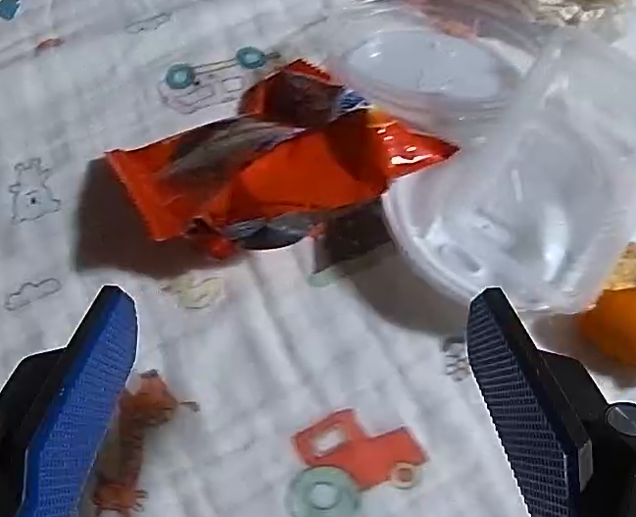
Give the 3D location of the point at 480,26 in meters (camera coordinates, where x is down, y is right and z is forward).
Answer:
(-0.109, 0.079, 0.268)

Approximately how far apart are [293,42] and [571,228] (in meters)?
0.142

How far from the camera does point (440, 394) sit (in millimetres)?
195

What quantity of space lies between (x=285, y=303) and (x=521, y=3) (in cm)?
17.4

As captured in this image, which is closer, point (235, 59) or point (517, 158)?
point (517, 158)

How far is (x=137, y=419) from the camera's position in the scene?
183 millimetres

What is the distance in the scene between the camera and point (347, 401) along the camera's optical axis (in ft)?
0.630

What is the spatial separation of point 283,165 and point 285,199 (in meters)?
0.012

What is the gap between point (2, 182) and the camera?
21.0 cm

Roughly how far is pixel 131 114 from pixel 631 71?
19.1 centimetres

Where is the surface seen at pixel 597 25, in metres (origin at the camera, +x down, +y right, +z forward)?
(-0.103, 0.132, 0.246)

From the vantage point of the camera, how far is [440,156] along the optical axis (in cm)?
19.8

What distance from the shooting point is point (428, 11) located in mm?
270

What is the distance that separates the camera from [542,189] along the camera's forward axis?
20.9 centimetres

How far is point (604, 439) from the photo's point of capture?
0.078 meters

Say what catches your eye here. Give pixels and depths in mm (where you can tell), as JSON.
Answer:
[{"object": "clear plastic cup", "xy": [554, 167]}, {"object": "orange wrapper", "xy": [269, 172], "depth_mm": 190}, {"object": "small orange peel", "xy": [632, 343], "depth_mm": 190}]

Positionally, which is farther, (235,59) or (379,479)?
(235,59)

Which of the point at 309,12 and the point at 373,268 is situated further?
the point at 309,12
